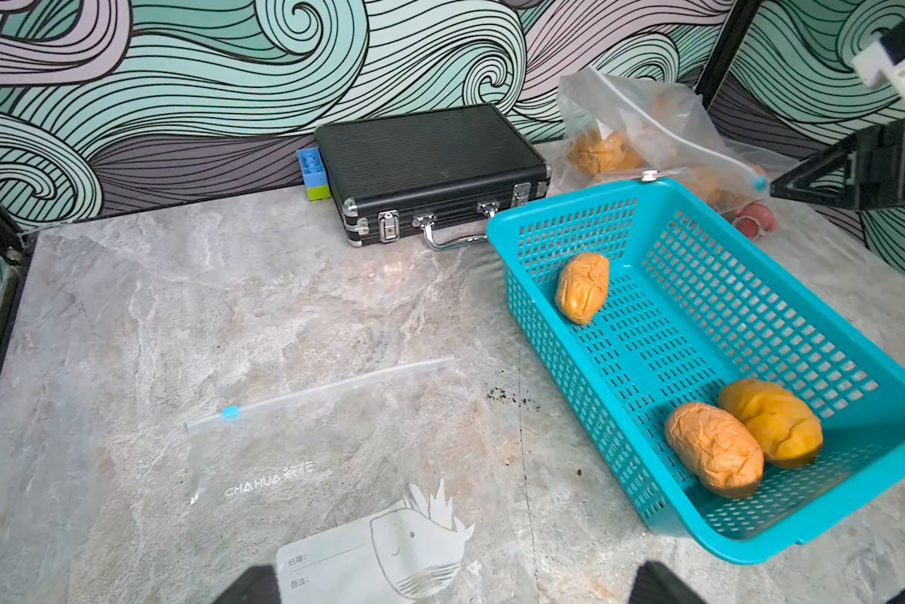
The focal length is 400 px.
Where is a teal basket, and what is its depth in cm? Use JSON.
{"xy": [706, 319], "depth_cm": 47.7}
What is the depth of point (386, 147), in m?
0.57
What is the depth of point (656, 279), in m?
0.53
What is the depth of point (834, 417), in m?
0.38
